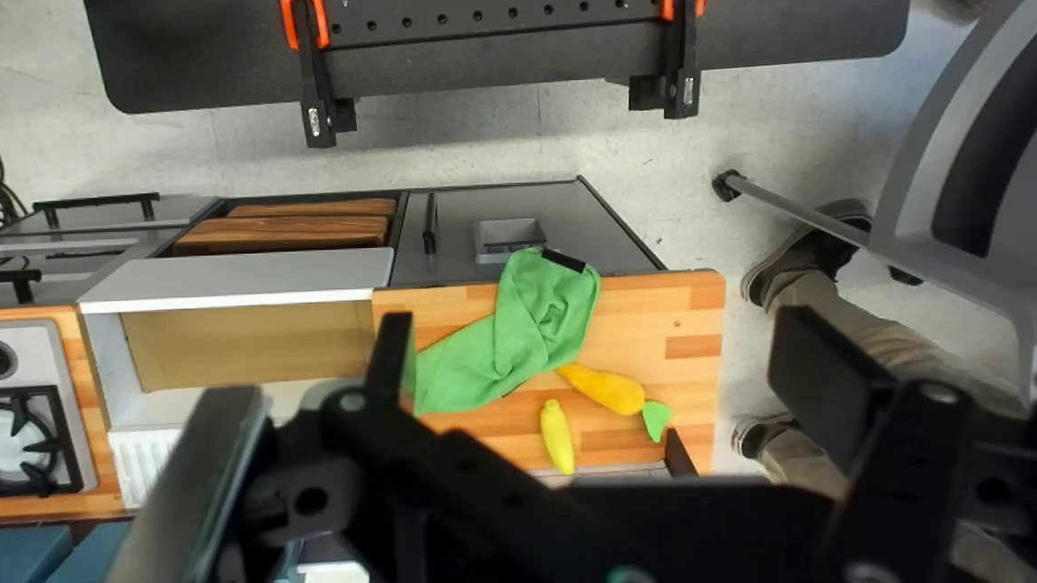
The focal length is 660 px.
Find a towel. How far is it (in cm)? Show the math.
Pixel: (518, 343)
Edges: (445, 411), (576, 271)
Span in the image = √((576 − 445)² + (411 − 271)²) = 192 px
Real span ≈ 21.3 cm
Distance = focal length × real span ÷ span in the image = 660 × 21.3 ÷ 192 = 73.2 cm
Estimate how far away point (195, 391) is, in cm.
85.1
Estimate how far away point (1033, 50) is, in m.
0.628
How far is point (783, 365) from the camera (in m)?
0.157
